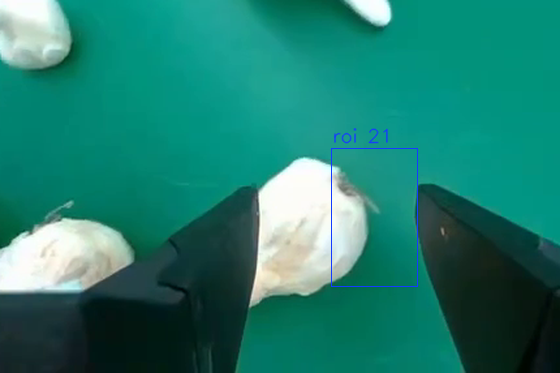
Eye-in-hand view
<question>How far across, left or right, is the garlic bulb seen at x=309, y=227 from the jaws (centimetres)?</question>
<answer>My estimate is 0.5 cm to the left.</answer>
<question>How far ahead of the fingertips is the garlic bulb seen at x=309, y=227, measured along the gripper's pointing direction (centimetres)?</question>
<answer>Still 1.2 cm.</answer>
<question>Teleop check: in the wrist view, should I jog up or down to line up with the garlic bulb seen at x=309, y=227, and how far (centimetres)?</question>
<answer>I'd say 1.3 cm down.</answer>
